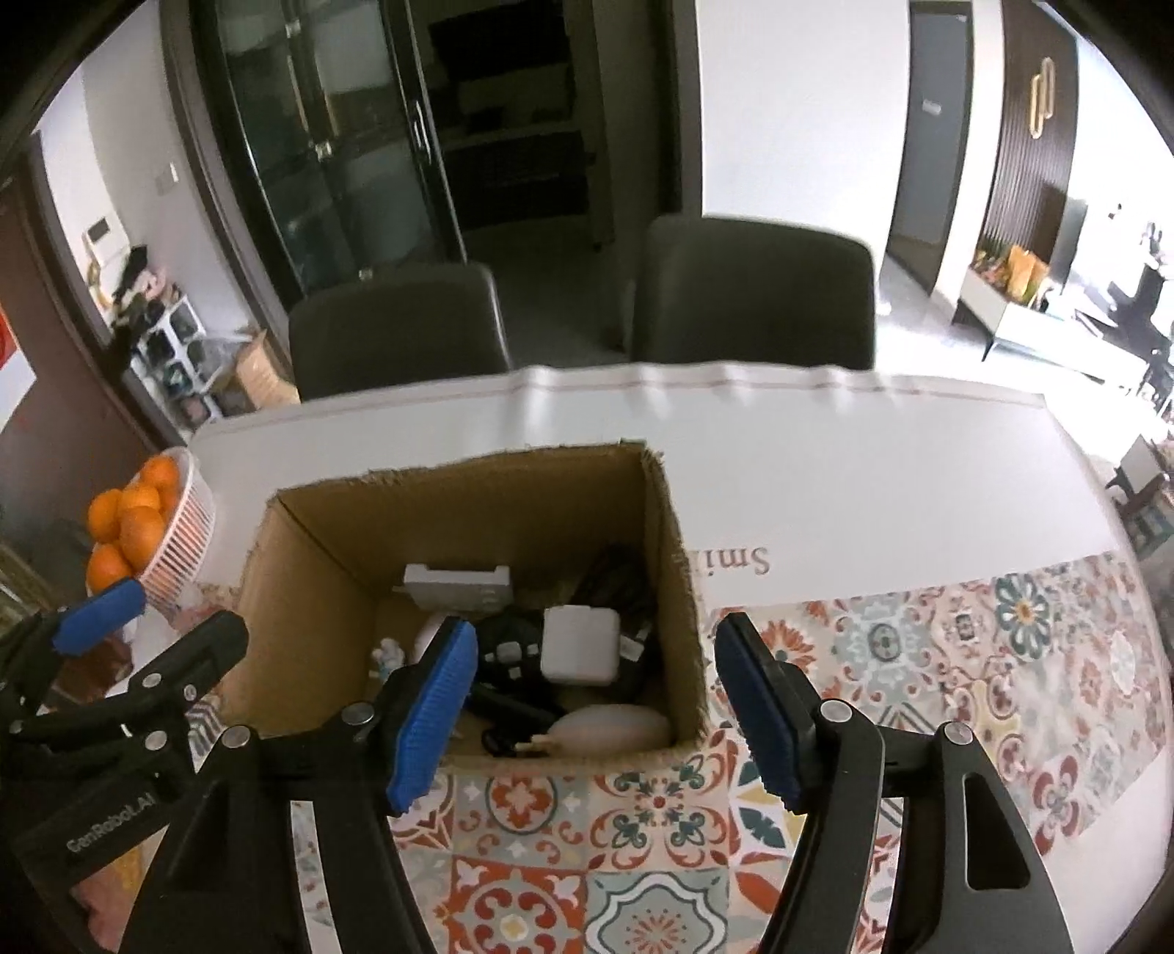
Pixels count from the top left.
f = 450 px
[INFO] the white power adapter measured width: 0.043 m
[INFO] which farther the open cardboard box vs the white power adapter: The white power adapter
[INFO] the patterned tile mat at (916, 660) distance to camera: 0.274 m
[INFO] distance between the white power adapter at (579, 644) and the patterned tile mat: 0.267 m
